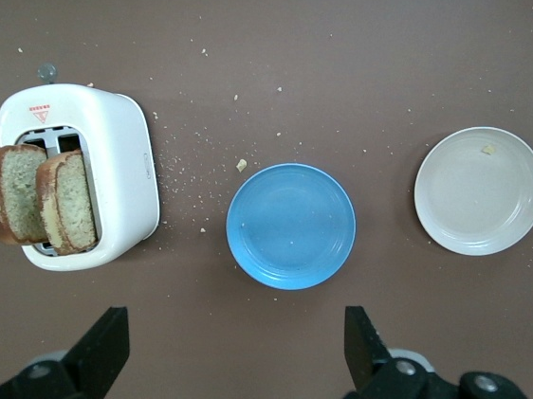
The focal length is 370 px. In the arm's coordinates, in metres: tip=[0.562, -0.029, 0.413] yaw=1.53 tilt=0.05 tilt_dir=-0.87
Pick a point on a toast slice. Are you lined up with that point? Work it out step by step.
Toast slice: pixel (9, 167)
Going straight down, the gripper lands at: (263, 184)
Gap right in the picture ≈ -0.247 m
Gap up in the picture ≈ 0.051 m
Picture right, in the arm's axes = (cos(yaw), sin(yaw)) = (cos(1.53), sin(1.53)) = (0.041, 0.999)
Picture up, in the arm's axes = (-sin(yaw), cos(yaw)) = (-0.999, 0.041)
Move = gap right × picture right + gap up × picture up = -0.247 × (0.041, 0.999) + 0.051 × (-0.999, 0.041) = (-0.061, -0.245) m
Goal = tip + move = (0.562, -0.029) + (-0.061, -0.245) = (0.501, -0.274) m
Length of the move = √((-0.061)² + (-0.245)²) = 0.252 m
Lined up (within 0.02 m)? 0.252 ≥ 0.02, so no
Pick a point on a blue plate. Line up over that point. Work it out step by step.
Blue plate: pixel (290, 221)
Going straight down, the gripper lands at: (263, 184)
Gap right in the picture ≈ 0.041 m
Gap up in the picture ≈ -0.059 m
Picture right, in the arm's axes = (cos(yaw), sin(yaw)) = (cos(1.53), sin(1.53)) = (0.041, 0.999)
Picture up, in the arm's axes = (-sin(yaw), cos(yaw)) = (-0.999, 0.041)
Move = gap right × picture right + gap up × picture up = 0.041 × (0.041, 0.999) + (-0.059) × (-0.999, 0.041) = (0.061, 0.039) m
Goal = tip + move = (0.562, -0.029) + (0.061, 0.039) = (0.623, 0.010) m
Length of the move = √(0.061² + 0.039²) = 0.072 m
Lined up before moving (within 0.02 m)? 0.072 ≥ 0.02, so no
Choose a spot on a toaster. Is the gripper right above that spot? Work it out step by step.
Toaster: pixel (61, 118)
Going straight down, the gripper lands at: (263, 184)
Gap right in the picture ≈ -0.225 m
Gap up in the picture ≈ 0.101 m
Picture right, in the arm's axes = (cos(yaw), sin(yaw)) = (cos(1.53), sin(1.53)) = (0.041, 0.999)
Picture up, in the arm's axes = (-sin(yaw), cos(yaw)) = (-0.999, 0.041)
Move = gap right × picture right + gap up × picture up = -0.225 × (0.041, 0.999) + 0.101 × (-0.999, 0.041) = (-0.110, -0.221) m
Goal = tip + move = (0.562, -0.029) + (-0.110, -0.221) = (0.452, -0.250) m
Length of the move = √((-0.110)² + (-0.221)²) = 0.247 m
Lined up (within 0.02 m)? 0.247 ≥ 0.02, so no
